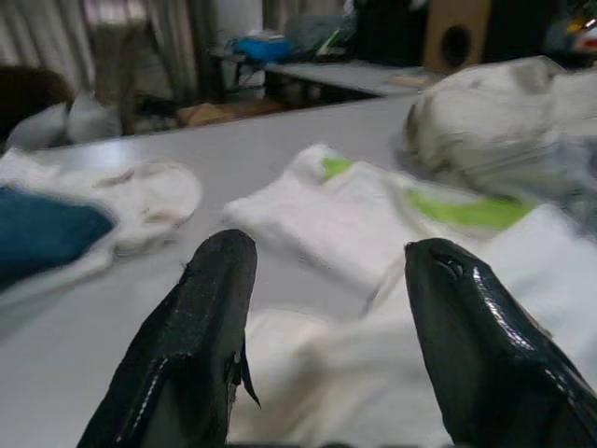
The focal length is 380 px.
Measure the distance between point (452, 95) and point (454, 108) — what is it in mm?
41

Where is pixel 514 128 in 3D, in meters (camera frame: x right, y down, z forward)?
(0.214, -0.100, 0.375)

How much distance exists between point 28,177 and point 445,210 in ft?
1.469

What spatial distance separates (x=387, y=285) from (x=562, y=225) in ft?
0.423

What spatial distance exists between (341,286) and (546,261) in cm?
13.3

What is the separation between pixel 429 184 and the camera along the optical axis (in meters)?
0.413

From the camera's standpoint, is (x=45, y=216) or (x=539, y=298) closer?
(x=539, y=298)

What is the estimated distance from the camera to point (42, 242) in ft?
1.020

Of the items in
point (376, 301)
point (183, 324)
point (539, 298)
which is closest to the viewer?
point (183, 324)

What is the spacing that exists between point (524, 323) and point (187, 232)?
0.330 meters

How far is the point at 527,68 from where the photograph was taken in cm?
48.8

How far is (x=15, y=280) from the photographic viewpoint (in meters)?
0.301

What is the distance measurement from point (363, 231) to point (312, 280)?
2.73 inches

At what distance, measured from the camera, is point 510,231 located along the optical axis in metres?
0.245

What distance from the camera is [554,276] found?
0.697 ft

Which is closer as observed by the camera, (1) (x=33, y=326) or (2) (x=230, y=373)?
(2) (x=230, y=373)

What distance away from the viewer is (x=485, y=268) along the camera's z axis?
0.076m

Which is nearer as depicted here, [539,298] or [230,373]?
[230,373]

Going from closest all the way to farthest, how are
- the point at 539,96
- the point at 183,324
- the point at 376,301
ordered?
1. the point at 183,324
2. the point at 376,301
3. the point at 539,96

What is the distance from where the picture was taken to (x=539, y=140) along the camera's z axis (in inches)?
12.71

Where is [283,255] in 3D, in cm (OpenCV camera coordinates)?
(-1.6, 2.3, 32.3)

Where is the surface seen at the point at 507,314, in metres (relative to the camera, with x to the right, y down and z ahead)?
(0.036, 0.015, 0.065)

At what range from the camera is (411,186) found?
0.405m
